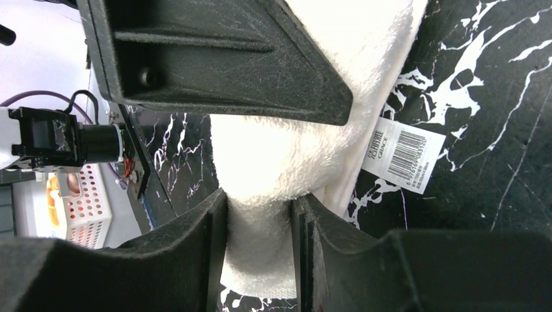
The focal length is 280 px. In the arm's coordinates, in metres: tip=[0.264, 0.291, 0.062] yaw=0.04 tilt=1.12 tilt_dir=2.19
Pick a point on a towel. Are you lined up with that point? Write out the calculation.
Towel: pixel (282, 158)
Spot straight below the gripper: (317, 184)
Gap right in the picture ≈ 0.028 m, ignoring height (the point only appears left of the landing spot because of the viewpoint)
Gap up in the picture ≈ 0.018 m
Picture right, in the arm's axes = (cos(yaw), sin(yaw)) = (cos(0.04), sin(0.04)) = (0.999, 0.040)
Picture up, in the arm's axes = (-sin(yaw), cos(yaw)) = (-0.040, 0.999)
Move = gap right × picture right + gap up × picture up = 0.028 × (0.999, 0.040) + 0.018 × (-0.040, 0.999) = (0.027, 0.019) m
New position = tip + move = (0.264, 0.291) + (0.027, 0.019) = (0.291, 0.310) m
Distance to move = √(0.027² + 0.019²) = 0.033 m
Lined up (within 0.02 m)? 0.033 ≥ 0.02, so no
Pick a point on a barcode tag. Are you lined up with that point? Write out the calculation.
Barcode tag: pixel (405, 146)
Spot straight below the gripper: (317, 184)
Gap right in the picture ≈ 0.056 m
Gap up in the picture ≈ 0.024 m
Picture right, in the arm's axes = (cos(yaw), sin(yaw)) = (cos(0.04), sin(0.04)) = (0.999, 0.040)
Picture up, in the arm's axes = (-sin(yaw), cos(yaw)) = (-0.040, 0.999)
Move = gap right × picture right + gap up × picture up = 0.056 × (0.999, 0.040) + 0.024 × (-0.040, 0.999) = (0.055, 0.026) m
New position = tip + move = (0.264, 0.291) + (0.055, 0.026) = (0.319, 0.317) m
Distance to move = √(0.055² + 0.026²) = 0.061 m
Lined up (within 0.02 m)? 0.061 ≥ 0.02, so no
